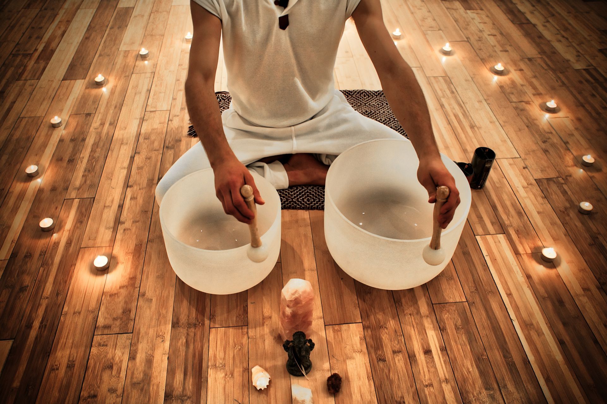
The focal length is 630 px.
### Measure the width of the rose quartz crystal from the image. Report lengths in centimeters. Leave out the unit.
7

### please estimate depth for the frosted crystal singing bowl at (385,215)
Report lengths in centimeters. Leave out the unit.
159

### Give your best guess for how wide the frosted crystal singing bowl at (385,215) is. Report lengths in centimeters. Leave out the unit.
37

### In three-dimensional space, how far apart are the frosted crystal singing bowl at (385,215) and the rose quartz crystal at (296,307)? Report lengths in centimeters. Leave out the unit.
41

